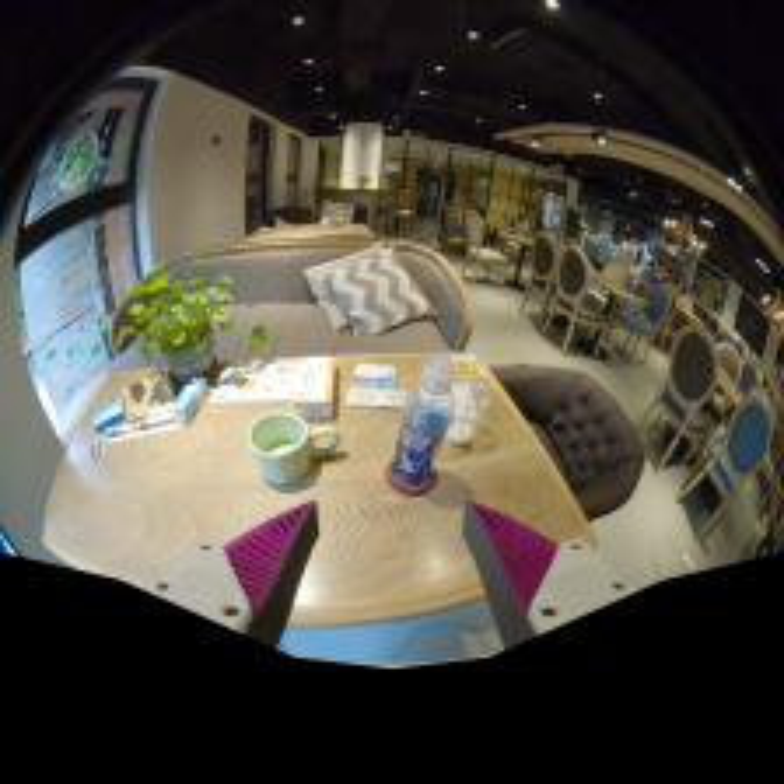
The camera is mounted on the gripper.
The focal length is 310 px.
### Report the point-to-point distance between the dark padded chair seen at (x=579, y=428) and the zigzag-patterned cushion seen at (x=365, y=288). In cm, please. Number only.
107.9

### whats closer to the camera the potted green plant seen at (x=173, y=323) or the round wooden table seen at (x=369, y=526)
round wooden table

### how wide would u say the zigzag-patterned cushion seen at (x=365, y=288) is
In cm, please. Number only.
46.2

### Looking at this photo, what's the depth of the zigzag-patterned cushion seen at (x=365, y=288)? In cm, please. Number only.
136.7

